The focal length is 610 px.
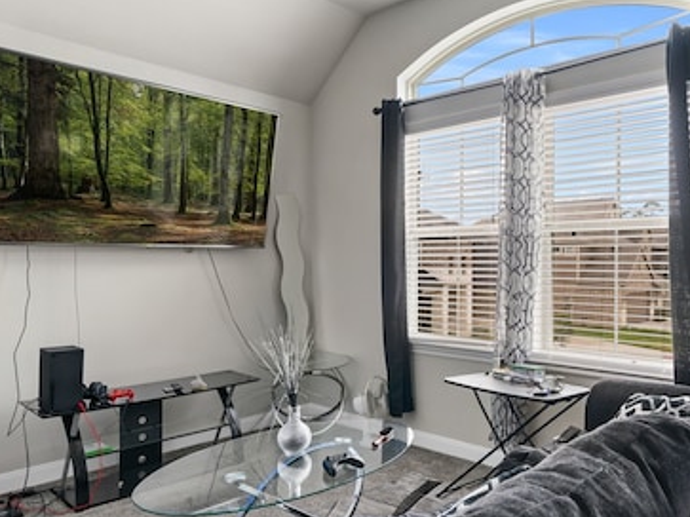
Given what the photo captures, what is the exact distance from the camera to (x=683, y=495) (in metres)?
0.97

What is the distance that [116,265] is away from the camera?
13.1 ft

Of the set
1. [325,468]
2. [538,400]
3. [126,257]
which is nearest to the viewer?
[325,468]

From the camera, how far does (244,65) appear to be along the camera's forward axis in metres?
4.36

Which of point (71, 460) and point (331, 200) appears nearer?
point (71, 460)

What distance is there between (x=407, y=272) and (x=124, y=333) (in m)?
1.85

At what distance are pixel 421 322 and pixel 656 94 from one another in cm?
206

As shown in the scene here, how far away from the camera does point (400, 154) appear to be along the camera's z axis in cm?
410

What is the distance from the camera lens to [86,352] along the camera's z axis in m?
3.86

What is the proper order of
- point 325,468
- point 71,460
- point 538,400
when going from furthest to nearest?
point 71,460 → point 538,400 → point 325,468

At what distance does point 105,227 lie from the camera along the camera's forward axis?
372 centimetres

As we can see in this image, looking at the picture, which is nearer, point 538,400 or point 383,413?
point 538,400

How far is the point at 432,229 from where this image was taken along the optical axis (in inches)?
161

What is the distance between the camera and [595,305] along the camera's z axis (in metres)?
3.21

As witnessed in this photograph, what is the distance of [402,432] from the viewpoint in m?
2.70

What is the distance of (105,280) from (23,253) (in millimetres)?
465

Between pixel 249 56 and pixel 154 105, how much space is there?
0.87 m

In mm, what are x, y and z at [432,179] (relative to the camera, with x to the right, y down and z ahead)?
(603, -532, 4101)

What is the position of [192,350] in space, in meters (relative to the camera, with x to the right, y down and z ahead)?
(-1.01, 0.63, 4.31)

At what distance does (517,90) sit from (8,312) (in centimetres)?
307

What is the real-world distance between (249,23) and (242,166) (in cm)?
92

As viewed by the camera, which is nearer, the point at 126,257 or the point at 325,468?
the point at 325,468

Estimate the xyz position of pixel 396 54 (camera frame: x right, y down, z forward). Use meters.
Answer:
(0.37, -1.40, 4.22)
